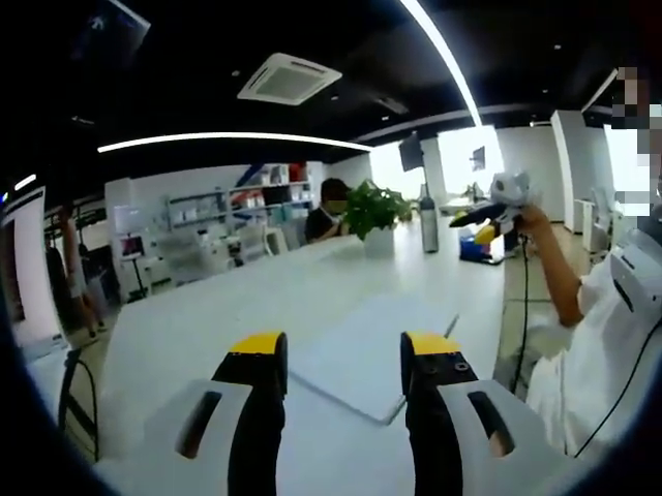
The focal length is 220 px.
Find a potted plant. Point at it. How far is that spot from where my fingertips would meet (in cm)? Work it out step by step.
Where the fingertips would meet: at (336, 327), depth ≈ 12.4 cm
Potted plant: at (375, 207), depth ≈ 91.5 cm
Ahead = object depth − fingertip depth = 91.5 − 12.4 = 79.1 cm
Right of the fingertips ≈ 15.1 cm
Down from the fingertips ≈ -20.2 cm
Distance = √(ahead² + right² + down²) = √(79.1² + 15.1² + (-20.2)²) = 83.0 cm
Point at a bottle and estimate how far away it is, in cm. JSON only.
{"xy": [428, 209], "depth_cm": 85.7}
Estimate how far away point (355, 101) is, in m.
3.562
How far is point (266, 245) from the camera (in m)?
3.097
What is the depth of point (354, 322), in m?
0.456
